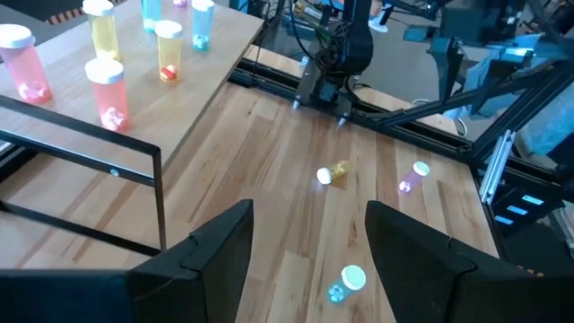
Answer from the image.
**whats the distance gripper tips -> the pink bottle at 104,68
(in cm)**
21.8

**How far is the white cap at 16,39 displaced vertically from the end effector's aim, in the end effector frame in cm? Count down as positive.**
-7.0

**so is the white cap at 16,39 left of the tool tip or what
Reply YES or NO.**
YES.

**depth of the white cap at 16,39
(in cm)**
22.8

